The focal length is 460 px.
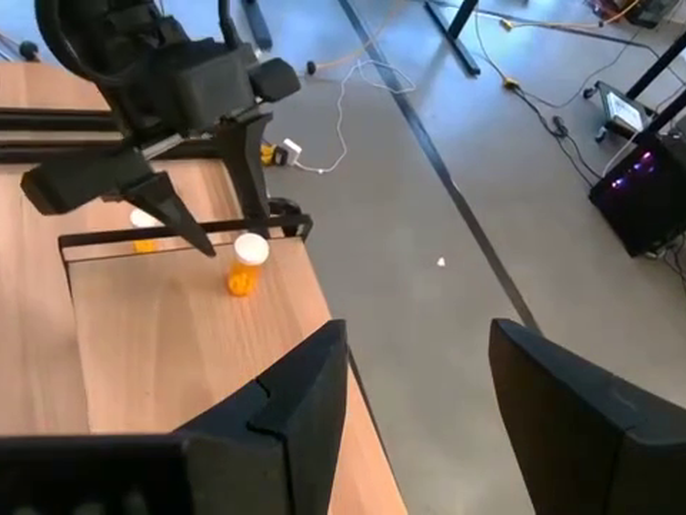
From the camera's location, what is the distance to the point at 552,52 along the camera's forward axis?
11.422 feet

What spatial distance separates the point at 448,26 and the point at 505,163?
1249 mm

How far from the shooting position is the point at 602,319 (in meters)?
1.996

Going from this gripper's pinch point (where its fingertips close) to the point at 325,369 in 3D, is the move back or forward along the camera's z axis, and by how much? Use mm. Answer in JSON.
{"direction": "back", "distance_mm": 28}

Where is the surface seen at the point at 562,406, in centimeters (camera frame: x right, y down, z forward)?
(3.4, 2.3, 6.9)

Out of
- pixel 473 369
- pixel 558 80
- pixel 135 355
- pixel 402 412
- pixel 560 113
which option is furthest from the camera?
pixel 558 80

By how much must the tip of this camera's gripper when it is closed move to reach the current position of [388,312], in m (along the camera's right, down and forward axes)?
(0.146, 0.180, 1.557)

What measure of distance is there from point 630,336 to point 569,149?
1.282 meters

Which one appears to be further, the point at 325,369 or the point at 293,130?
the point at 293,130

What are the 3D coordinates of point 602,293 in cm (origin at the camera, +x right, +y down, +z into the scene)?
(123.4, 17.3, 209.7)

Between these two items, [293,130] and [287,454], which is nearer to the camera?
[287,454]

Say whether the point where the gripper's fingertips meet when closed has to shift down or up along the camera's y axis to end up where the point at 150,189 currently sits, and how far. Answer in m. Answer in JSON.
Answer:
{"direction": "up", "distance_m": 0.064}

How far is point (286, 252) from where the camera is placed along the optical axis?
44.9cm

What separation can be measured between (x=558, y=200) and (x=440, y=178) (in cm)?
72.6

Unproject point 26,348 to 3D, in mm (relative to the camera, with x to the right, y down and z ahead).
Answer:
(-306, 88, 473)

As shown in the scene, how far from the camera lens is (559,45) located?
361.3 centimetres

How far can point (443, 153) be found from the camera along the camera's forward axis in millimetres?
2300

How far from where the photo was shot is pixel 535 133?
2710mm

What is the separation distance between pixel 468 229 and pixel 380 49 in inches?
50.96

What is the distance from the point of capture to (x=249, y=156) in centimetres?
40.0

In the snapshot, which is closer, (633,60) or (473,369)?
(473,369)

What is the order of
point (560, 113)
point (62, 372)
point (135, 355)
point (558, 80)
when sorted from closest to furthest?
point (135, 355) → point (62, 372) → point (560, 113) → point (558, 80)

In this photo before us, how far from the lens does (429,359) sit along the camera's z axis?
1.605 metres

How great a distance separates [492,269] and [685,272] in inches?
52.24

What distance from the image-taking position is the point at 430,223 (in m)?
1.991

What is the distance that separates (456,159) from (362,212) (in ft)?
2.347

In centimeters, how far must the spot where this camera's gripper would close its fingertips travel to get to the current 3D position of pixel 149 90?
25.5
